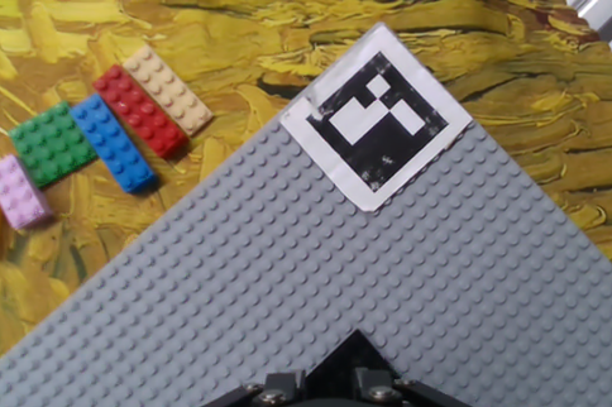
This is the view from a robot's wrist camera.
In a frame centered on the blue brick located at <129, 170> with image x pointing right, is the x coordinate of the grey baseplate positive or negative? Positive
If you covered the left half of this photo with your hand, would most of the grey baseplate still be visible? Yes
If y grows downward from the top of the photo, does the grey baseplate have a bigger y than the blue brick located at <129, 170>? Yes
